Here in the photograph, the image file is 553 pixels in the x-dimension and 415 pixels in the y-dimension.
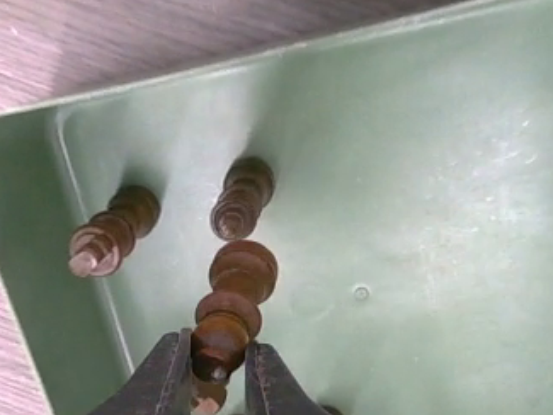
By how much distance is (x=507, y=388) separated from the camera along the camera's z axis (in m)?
0.245

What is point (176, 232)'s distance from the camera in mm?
235

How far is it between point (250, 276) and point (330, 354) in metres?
0.099

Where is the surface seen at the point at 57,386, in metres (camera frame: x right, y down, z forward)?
(-0.068, 0.055, 0.197)

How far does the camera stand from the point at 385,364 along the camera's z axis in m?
0.245

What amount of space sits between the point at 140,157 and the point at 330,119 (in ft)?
0.215

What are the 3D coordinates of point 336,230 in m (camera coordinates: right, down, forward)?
(0.020, 0.008, 0.232)

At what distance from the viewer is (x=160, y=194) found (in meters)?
0.232

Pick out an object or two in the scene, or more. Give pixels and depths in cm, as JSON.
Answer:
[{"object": "green tray", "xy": [499, 210], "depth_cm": 22.7}]

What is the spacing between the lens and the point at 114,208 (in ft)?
0.714

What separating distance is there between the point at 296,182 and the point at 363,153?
0.078 ft

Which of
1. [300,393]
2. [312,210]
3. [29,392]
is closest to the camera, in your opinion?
[300,393]

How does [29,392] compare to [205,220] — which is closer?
[205,220]

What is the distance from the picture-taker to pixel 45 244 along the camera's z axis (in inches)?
8.15

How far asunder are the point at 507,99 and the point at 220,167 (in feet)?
0.308

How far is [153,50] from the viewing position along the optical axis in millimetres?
220

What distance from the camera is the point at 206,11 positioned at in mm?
215

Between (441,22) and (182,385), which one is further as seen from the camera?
(441,22)
